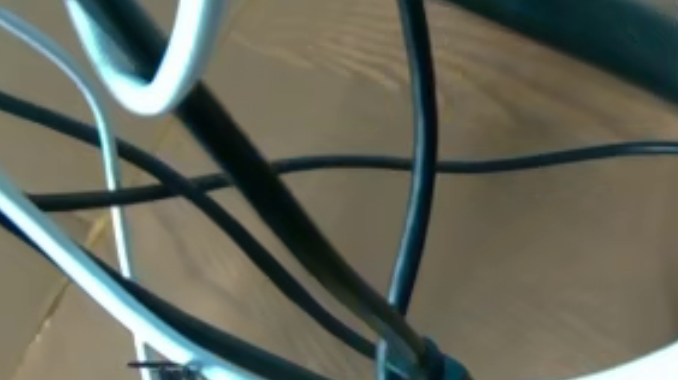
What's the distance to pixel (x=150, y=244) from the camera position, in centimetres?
About 78.3 cm.
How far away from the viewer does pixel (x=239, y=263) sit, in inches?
About 23.8 in.
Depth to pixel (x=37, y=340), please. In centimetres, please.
About 93.0 cm.
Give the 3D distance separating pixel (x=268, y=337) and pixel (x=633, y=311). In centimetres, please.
About 27.5 cm.
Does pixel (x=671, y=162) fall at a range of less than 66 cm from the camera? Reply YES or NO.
YES.
